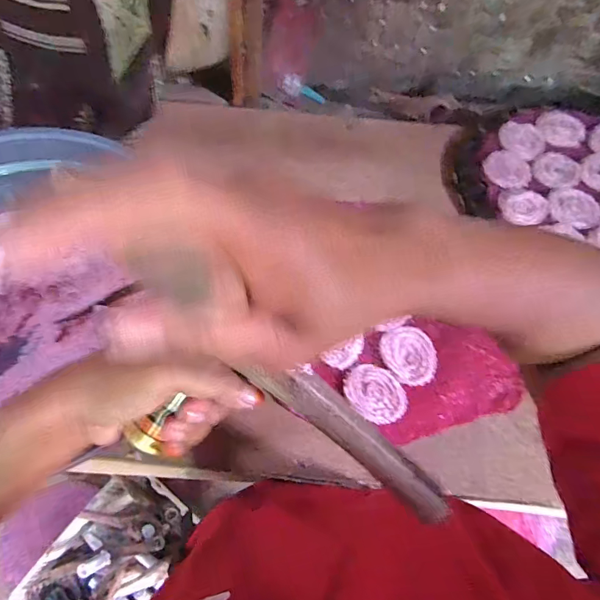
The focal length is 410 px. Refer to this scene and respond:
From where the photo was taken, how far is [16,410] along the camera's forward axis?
19.2 centimetres

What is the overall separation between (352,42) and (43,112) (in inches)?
23.68

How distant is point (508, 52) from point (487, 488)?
823mm

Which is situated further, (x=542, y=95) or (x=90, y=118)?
(x=542, y=95)

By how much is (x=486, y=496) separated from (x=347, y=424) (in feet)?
1.35

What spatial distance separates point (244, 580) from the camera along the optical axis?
0.27m

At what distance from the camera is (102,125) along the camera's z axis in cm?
64.4

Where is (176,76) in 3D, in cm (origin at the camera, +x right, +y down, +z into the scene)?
(-25.7, -44.9, 83.7)

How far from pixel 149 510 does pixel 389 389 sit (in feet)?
3.13

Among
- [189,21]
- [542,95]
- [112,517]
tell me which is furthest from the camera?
[112,517]

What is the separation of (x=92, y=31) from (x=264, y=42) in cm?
35.3

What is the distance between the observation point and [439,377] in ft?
1.93

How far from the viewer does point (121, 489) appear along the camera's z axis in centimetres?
113.4

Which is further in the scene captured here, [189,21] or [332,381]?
[189,21]

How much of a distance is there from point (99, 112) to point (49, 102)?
0.09 metres

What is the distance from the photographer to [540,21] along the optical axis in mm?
838

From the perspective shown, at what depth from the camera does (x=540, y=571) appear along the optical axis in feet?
0.77

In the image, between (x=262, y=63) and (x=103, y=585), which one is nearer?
(x=262, y=63)

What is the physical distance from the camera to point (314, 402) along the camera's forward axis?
0.21m

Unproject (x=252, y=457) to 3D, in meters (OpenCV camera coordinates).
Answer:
(-0.064, 0.206, 0.518)

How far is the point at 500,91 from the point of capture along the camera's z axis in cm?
96.3

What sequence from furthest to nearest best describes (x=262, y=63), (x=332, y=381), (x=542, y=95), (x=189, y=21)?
1. (x=542, y=95)
2. (x=262, y=63)
3. (x=189, y=21)
4. (x=332, y=381)

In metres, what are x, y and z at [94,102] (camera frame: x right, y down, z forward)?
(-0.328, -0.309, 0.634)
